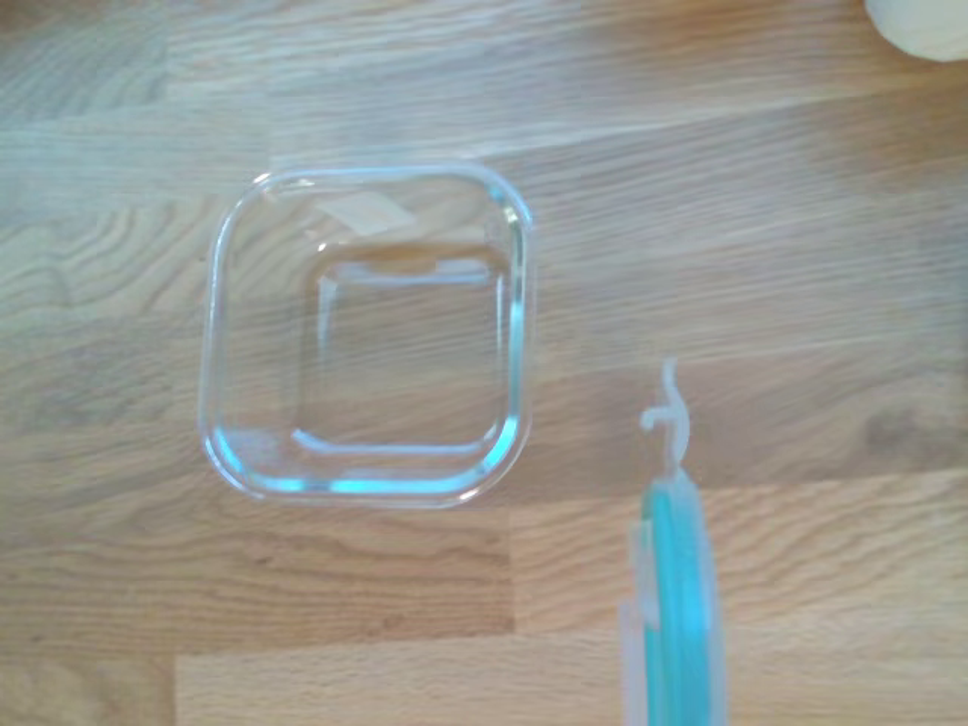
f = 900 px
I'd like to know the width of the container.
Roughly 148 mm
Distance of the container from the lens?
Roughly 401 mm
